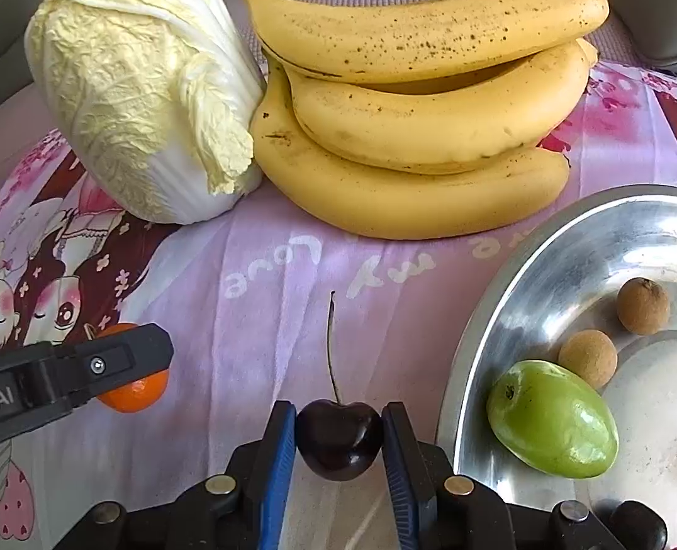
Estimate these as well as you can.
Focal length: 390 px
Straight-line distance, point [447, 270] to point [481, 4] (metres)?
They're about 0.128 m apart.

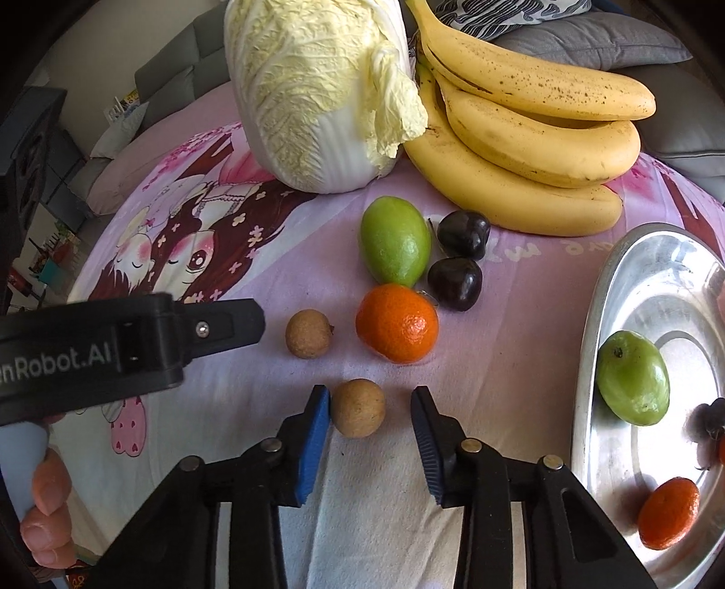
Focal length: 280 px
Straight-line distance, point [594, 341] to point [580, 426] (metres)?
They're about 0.035 m apart.

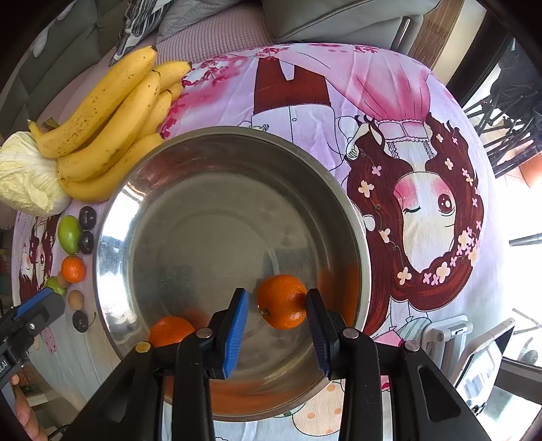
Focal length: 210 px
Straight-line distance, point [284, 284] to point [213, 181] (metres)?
They're about 0.113 m apart.

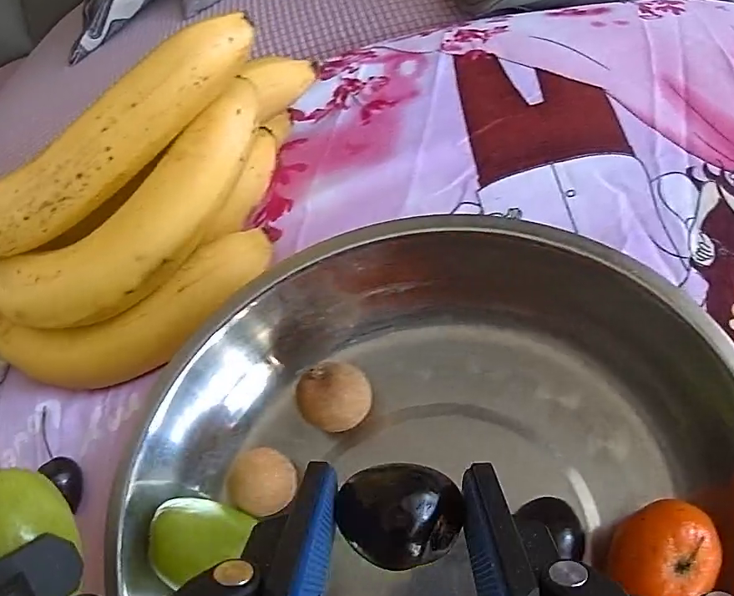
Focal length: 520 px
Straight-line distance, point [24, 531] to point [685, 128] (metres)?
They're about 0.325 m apart.

